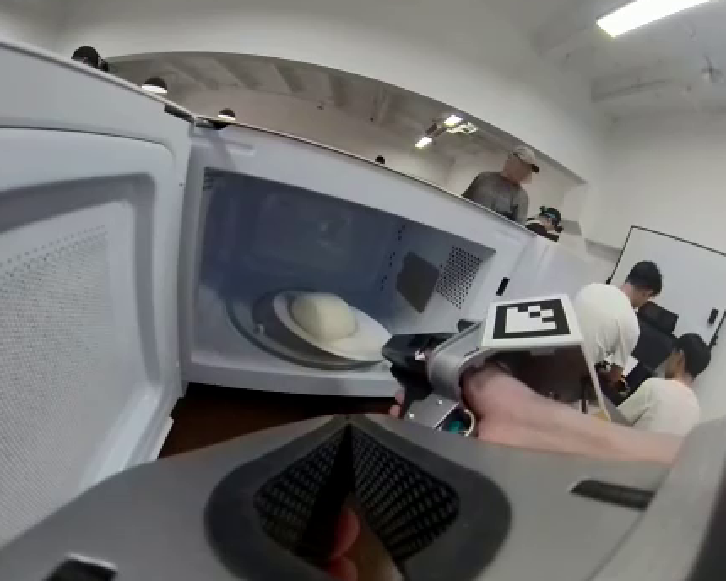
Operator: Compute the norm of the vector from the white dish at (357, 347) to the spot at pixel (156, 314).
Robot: 216 millimeters.
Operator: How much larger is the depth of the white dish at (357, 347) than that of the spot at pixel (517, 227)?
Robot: 61 millimeters.
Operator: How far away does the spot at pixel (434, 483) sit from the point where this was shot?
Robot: 61 millimeters.
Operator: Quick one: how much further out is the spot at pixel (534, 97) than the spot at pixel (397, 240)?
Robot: 1346 millimeters.
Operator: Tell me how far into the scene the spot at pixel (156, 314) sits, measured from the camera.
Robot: 131 millimeters.
